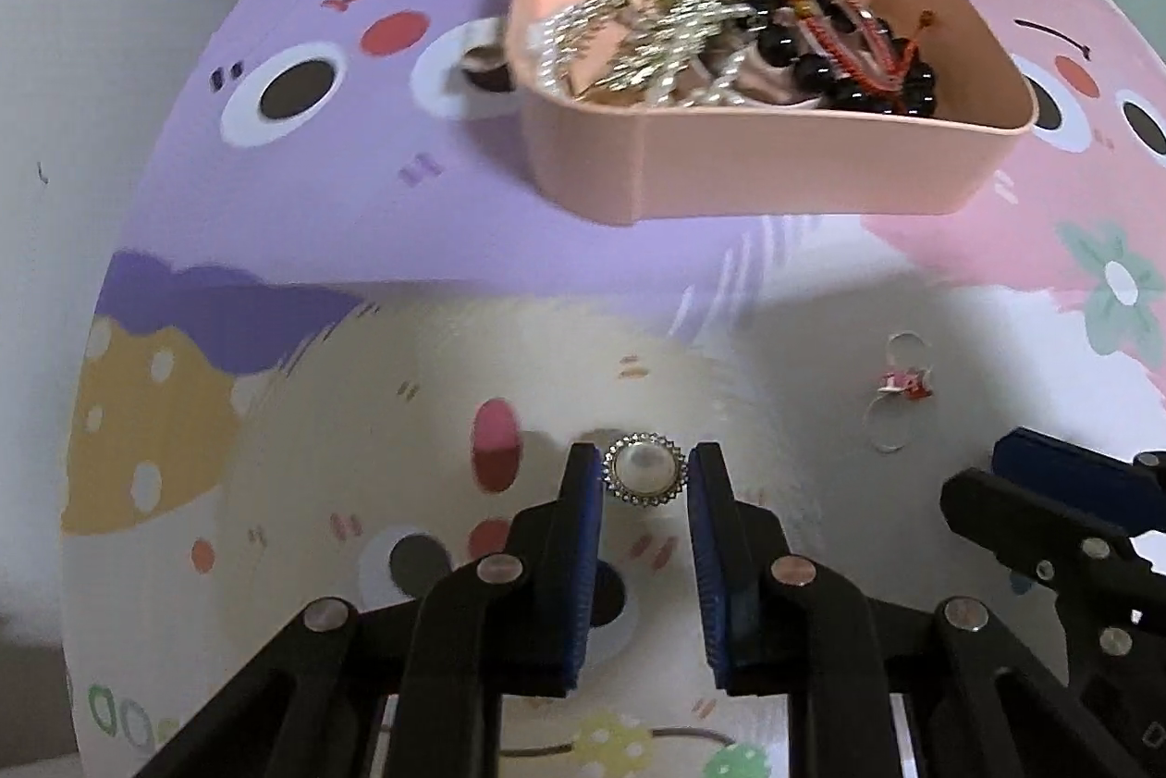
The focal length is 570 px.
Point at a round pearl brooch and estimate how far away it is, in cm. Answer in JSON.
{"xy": [644, 471], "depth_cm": 13.1}
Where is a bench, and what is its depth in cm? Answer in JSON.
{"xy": [175, 212], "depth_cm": 18.0}
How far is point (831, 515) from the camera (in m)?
0.141
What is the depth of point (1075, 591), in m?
0.082
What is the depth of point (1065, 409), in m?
0.153
